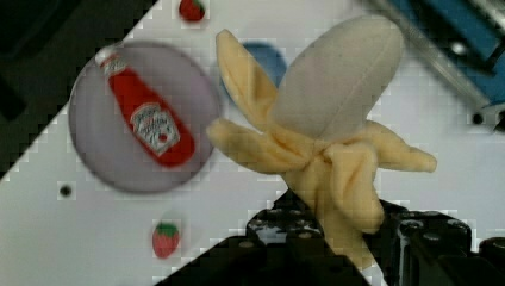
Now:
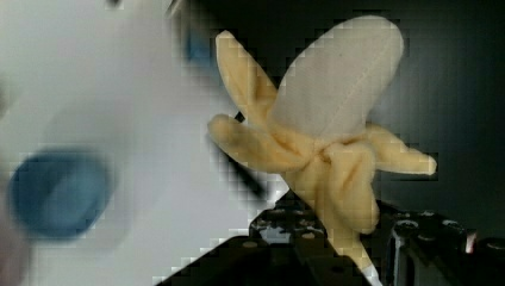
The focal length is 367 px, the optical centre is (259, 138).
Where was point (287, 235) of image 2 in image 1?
on the gripper
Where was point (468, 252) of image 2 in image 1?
on the gripper
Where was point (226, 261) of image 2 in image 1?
on the gripper
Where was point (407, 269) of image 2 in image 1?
on the gripper
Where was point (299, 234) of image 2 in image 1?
on the gripper
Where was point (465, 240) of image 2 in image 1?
on the gripper
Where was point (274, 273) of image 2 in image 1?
on the gripper
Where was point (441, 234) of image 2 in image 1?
on the gripper
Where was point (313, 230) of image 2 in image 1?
on the gripper
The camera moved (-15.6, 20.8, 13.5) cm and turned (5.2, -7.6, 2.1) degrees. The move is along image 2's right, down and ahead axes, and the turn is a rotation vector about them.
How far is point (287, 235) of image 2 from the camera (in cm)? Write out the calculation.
Match in image 1: it moves with the camera, so can't triangulate
Depth ≈ 11.6 cm
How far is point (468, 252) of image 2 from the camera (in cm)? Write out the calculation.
Match in image 1: it moves with the camera, so can't triangulate
Depth ≈ 10.6 cm
